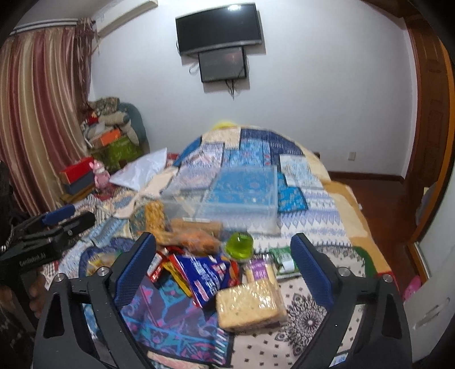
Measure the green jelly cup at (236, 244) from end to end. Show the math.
Physical size ≈ 5.2 cm
Opposite edges: (227, 239), (253, 253)
Apparent size = √((253 - 227)² + (253 - 239)²) = 30 px
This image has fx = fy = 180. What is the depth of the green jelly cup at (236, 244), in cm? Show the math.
Distance = focal length × physical size / apparent size = 180 × 5.2 / 30 = 31.2 cm
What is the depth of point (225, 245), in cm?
30.9
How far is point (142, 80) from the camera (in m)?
1.451
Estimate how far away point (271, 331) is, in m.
0.173
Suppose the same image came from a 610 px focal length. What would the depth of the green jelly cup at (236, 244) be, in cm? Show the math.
Distance = focal length × physical size / apparent size = 610 × 5.2 / 30 = 105.7 cm
